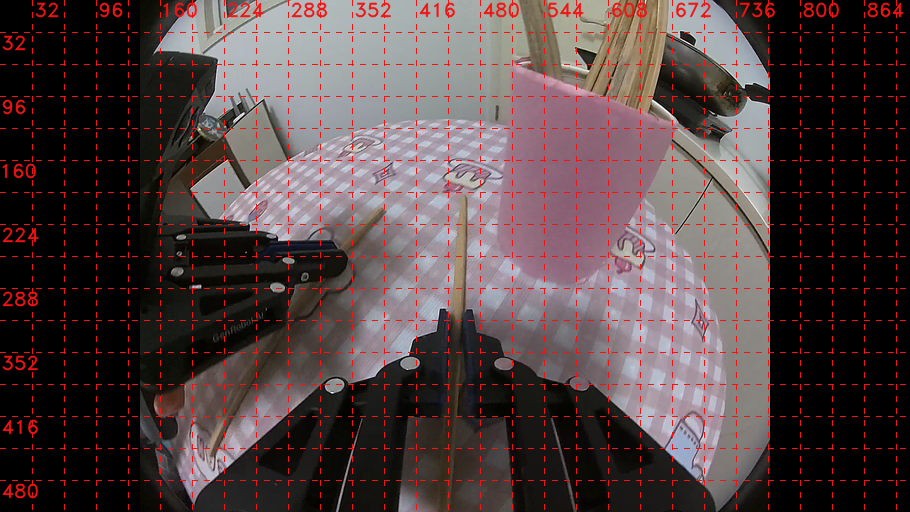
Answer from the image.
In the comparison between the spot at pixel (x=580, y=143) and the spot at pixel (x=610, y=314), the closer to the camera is the spot at pixel (x=580, y=143).
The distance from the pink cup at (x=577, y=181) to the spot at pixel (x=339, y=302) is 141 millimeters.
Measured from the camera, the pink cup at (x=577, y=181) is 82 millimeters away.
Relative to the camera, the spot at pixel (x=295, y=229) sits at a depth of 176 millimeters.
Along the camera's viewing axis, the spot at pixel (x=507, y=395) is 69 millimeters out.
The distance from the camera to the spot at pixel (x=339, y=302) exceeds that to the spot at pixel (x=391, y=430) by 86 millimeters.
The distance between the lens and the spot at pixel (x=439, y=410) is 67 millimeters.
